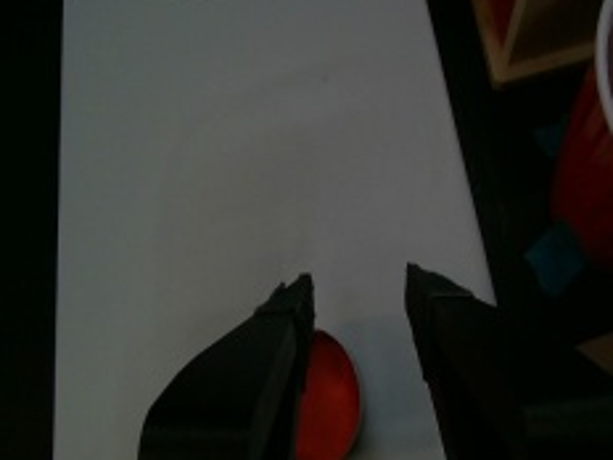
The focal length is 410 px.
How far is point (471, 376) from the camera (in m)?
0.092
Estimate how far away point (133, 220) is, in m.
0.261
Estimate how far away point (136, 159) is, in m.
0.271
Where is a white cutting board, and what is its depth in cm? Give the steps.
Location: (225, 146)
Edge pixels: (59, 240), (479, 240)
Span in pixels = 479 - 59 = 420 px
Real span ≈ 26.1 cm
Distance from the camera = focal length * real span / span in pixels = 410 * 26.1 / 420 = 25.5 cm
